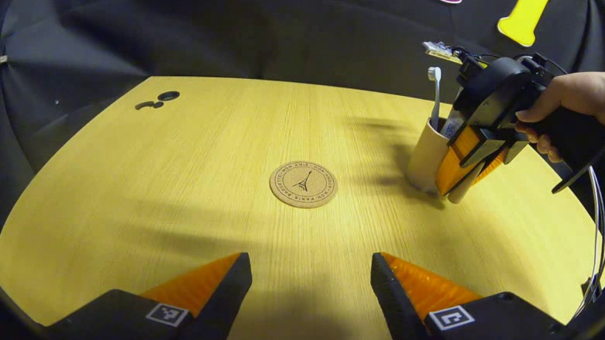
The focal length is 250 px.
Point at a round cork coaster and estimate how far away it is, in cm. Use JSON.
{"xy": [304, 183], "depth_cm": 32.7}
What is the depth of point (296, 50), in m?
0.53
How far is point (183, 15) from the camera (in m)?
0.41
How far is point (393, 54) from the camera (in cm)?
53.3
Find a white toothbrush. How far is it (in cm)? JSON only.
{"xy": [434, 74], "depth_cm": 29.7}
